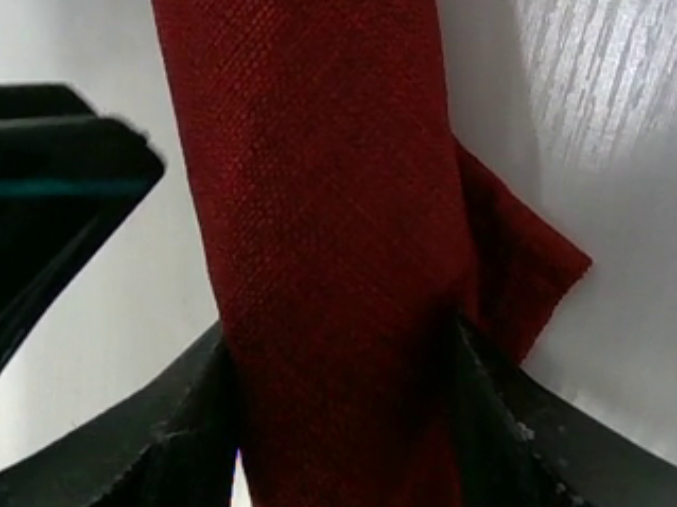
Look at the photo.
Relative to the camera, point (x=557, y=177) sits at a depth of 13.4 cm.
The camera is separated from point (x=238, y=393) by 13.3 cm.
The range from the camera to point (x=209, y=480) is 11.0 cm.
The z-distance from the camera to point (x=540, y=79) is 13.0 cm.
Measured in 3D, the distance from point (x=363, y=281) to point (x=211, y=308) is 8.1 cm.
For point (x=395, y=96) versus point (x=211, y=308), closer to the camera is point (x=395, y=96).
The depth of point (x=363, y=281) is 12.2 cm.
